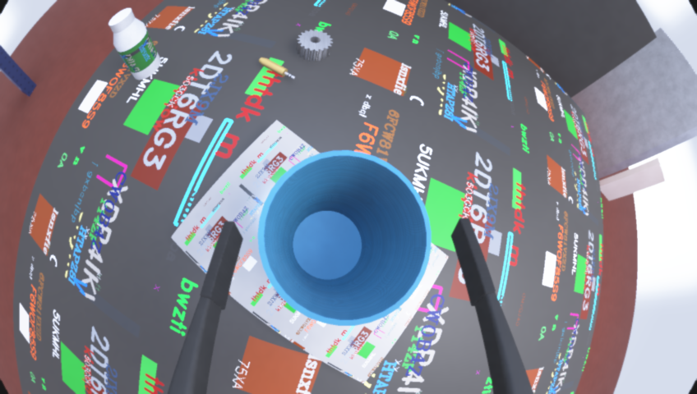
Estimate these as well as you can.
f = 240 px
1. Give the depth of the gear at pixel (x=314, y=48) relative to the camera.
It's about 9.6 in away.
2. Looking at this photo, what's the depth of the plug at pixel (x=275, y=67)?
The plug at pixel (x=275, y=67) sits about 9.4 in away.
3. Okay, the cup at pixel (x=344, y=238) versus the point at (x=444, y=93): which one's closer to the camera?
The cup at pixel (x=344, y=238), it seems.
